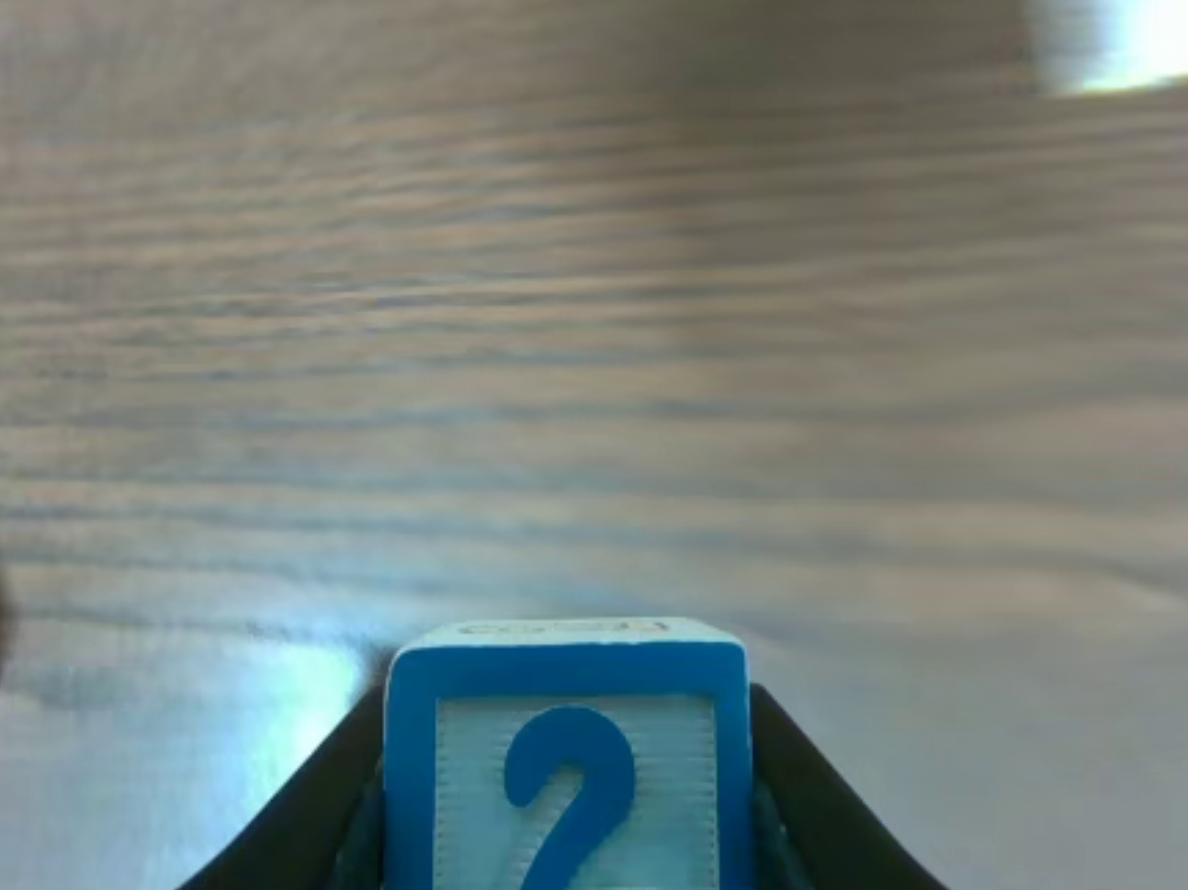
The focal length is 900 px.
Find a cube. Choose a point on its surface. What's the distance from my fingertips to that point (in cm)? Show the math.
Where the fingertips would meet: at (551, 731), depth ≈ 9.5 cm
Cube: at (563, 720), depth ≈ 7.2 cm
Forward = object depth - fingertip depth = 7.2 - 9.5 = -2.3 cm
Right of the fingertips ≈ 0.1 cm
Down from the fingertips ≈ -0.9 cm
Straight-line distance = √(forward² + right² + down²) = √((-2.3)² + 0.1² + (-0.9)²) = 2.5 cm
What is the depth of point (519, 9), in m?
0.200
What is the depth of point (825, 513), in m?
0.205
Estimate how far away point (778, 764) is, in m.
0.073
